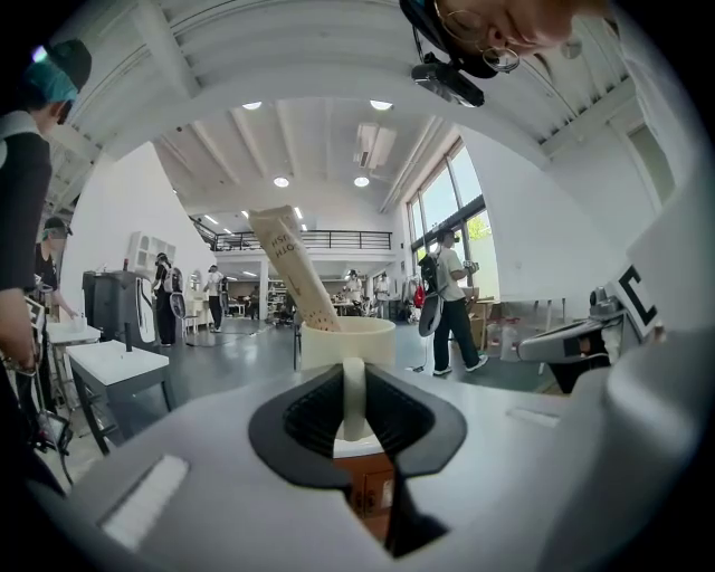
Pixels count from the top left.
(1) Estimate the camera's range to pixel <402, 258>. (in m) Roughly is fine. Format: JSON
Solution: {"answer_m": 6.1}
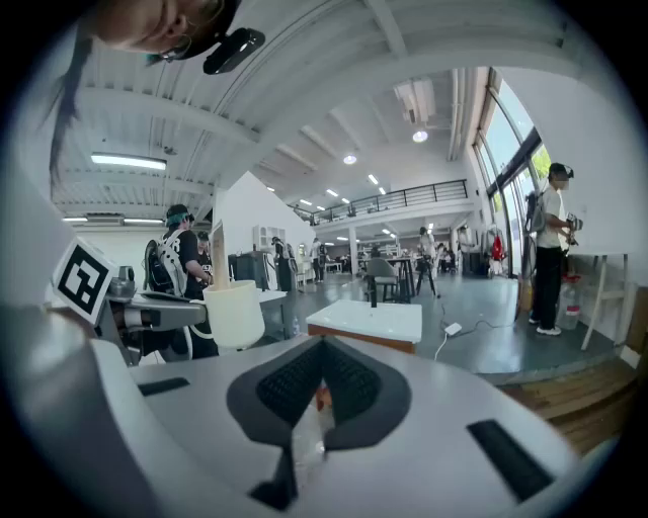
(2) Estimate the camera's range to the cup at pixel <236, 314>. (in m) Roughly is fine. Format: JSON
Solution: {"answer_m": 0.2}
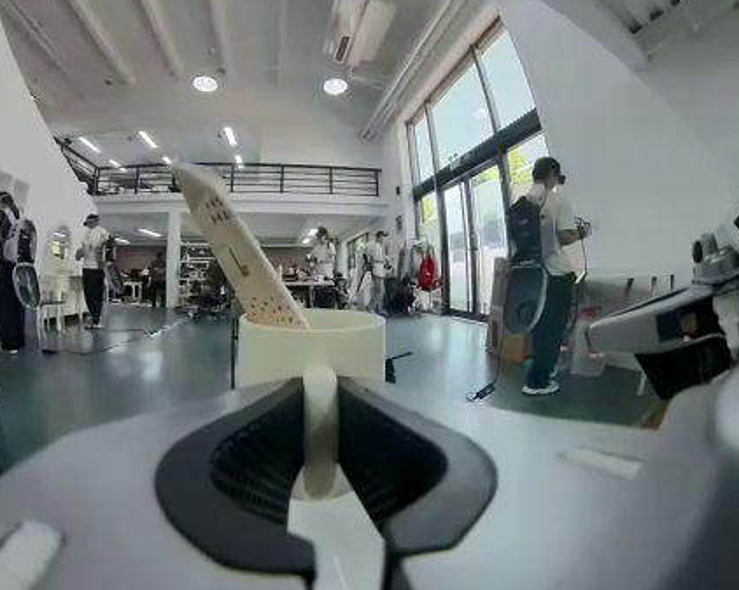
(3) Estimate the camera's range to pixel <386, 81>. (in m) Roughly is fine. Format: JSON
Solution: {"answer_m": 4.8}
